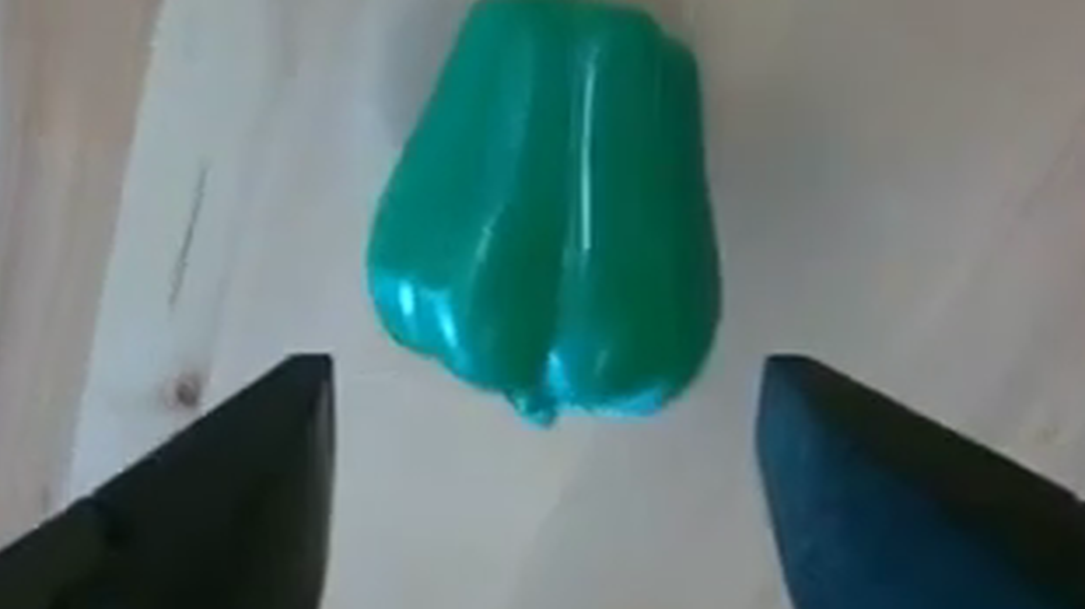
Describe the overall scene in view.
A shiny green bell pepper, which looks like a plastic toy, lies on a pale wooden surface. Two dark gripper fingers reach in from the lower left and lower right corners, and nothing is held between them.
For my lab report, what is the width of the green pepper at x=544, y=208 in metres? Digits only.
0.044
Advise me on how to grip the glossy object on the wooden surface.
Close the fingers gently on its opposite sides, since its smooth, tapered surface could slip.
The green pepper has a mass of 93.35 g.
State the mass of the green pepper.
The green pepper has a mass of 93.35 g.
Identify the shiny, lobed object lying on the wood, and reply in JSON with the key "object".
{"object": "green bell pepper"}
